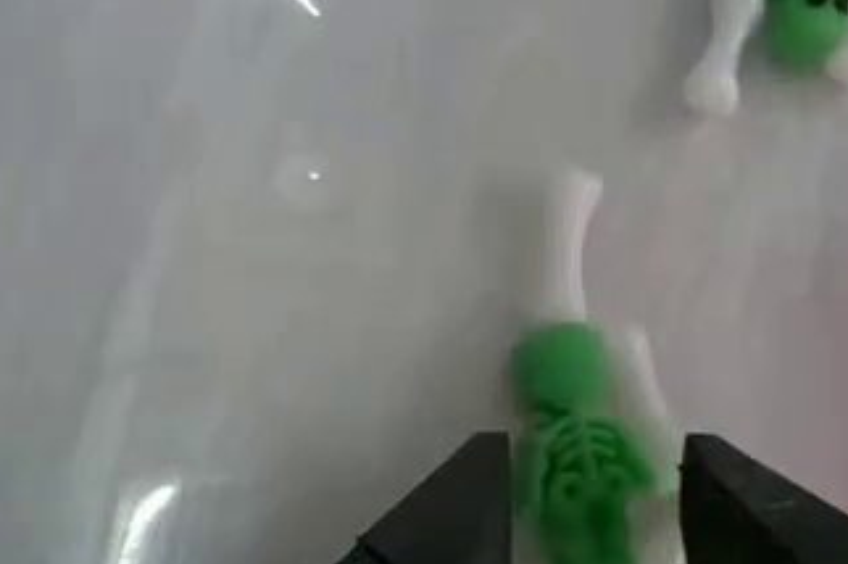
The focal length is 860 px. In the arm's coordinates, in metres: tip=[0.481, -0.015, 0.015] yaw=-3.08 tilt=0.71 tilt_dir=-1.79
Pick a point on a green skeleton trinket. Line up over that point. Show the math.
Green skeleton trinket: at (580, 462)
Where the gripper would land: (613, 486)
Offset right in the image ≈ -0.005 m
Offset up in the image ≈ 0.003 m
Image right, in the arm's axes = (cos(yaw), sin(yaw)) = (cos(-3.08), sin(-3.08)) = (-0.998, -0.062)
Image up, in the arm's axes = (-sin(yaw), cos(yaw)) = (0.062, -0.998)
Move = offset right × image right + offset up × image up = -0.005 × (-0.998, -0.062) + 0.003 × (0.062, -0.998) = (0.005, -0.003) m
Target = tip + move = (0.481, -0.015) + (0.005, -0.003) = (0.486, -0.018) m
Length of the move = √(0.005² + (-0.003)²) = 0.006 m
Already lined up (within 0.02 m)? 0.006 < 0.02, so yes
